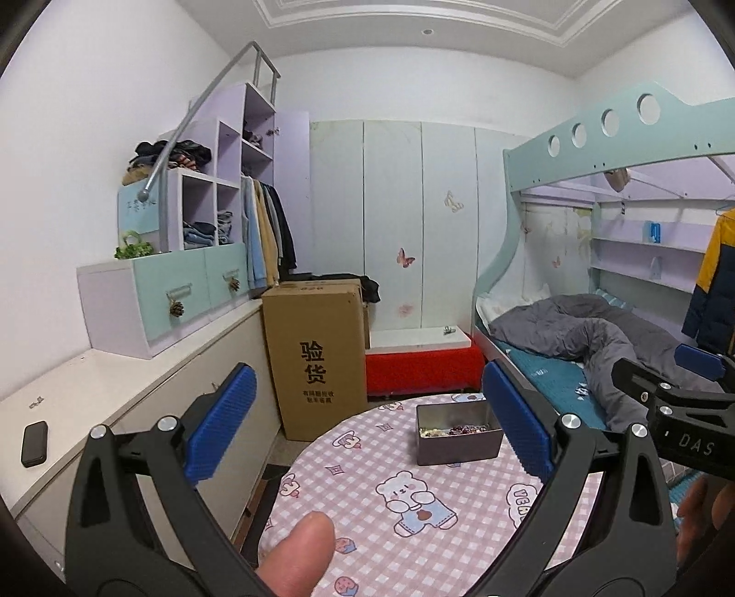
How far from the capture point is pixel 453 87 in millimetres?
1665

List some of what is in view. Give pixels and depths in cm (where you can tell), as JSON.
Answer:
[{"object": "round table", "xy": [391, 505], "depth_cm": 31.1}, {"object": "grey metal tin", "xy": [457, 434]}, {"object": "tall cardboard box", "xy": [317, 354], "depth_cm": 124.5}, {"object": "white counter", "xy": [92, 391]}, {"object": "red bench", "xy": [421, 368], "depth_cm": 163.2}, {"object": "black phone", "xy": [35, 443]}]

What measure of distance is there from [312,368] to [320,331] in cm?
19.2

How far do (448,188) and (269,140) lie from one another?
124.7cm

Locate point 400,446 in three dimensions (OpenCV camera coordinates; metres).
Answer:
(0.054, 0.291, 0.444)

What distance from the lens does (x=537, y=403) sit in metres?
0.075

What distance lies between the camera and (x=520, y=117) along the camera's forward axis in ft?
5.543

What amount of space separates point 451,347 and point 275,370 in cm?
103.0

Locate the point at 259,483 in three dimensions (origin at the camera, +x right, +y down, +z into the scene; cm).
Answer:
(-50.4, 91.9, 98.8)

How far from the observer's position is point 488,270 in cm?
187.5

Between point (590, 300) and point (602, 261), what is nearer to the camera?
point (590, 300)

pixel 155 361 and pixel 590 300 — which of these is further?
pixel 590 300

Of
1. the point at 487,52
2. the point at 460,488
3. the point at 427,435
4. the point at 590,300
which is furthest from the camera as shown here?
the point at 487,52

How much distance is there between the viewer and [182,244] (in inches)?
31.99

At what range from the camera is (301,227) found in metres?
1.761

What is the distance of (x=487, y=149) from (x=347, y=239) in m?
1.191

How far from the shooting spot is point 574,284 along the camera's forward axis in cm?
188.5

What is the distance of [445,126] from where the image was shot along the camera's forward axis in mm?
1719
